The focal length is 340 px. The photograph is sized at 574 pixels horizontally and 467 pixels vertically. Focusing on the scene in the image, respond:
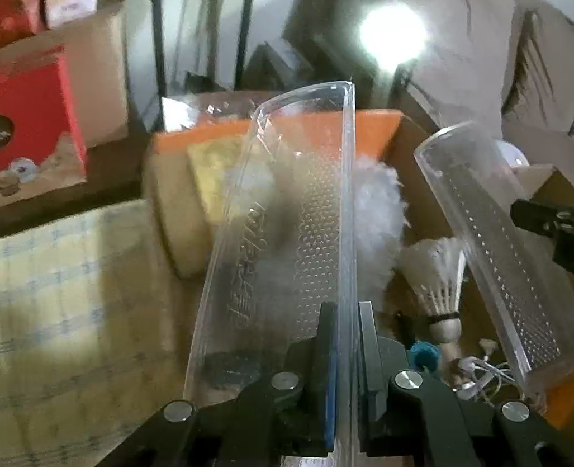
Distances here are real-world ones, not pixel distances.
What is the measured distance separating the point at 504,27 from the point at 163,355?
3.937 ft

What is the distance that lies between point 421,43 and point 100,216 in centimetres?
78.6

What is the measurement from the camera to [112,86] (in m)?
0.538

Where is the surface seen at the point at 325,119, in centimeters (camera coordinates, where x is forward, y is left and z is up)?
(18.6, -2.0, 6.4)

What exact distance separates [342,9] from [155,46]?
49.4 cm

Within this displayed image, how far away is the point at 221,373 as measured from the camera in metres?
0.129

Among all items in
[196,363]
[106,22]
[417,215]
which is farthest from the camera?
[106,22]

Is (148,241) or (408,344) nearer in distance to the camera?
(408,344)

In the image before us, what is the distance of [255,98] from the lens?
701 millimetres

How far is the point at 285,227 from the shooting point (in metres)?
0.157

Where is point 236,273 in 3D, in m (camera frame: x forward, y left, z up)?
(0.148, 0.022, -0.017)

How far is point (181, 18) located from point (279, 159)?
887 millimetres

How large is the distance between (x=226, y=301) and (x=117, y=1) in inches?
25.58

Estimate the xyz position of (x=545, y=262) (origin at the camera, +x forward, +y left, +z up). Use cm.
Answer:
(17.4, -16.2, -1.9)

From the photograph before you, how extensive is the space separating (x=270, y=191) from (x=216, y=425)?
0.120 meters

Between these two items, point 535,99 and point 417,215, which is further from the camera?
point 535,99

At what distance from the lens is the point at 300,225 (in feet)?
0.516

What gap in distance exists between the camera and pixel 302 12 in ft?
2.872

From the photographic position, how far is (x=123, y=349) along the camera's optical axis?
0.740ft

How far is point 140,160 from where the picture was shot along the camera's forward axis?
1.992 feet

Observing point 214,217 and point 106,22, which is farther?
point 106,22

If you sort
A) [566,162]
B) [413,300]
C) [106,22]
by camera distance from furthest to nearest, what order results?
[566,162]
[106,22]
[413,300]

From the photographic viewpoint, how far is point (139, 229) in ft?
0.965
